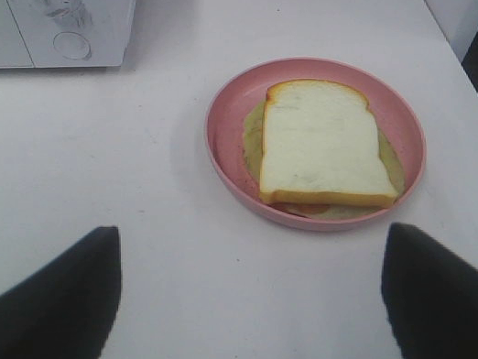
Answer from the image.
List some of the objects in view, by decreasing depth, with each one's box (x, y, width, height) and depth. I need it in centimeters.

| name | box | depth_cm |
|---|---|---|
| pink plate | [206, 58, 220, 173] | 47.0 |
| white bread slice | [259, 80, 138, 127] | 39.8 |

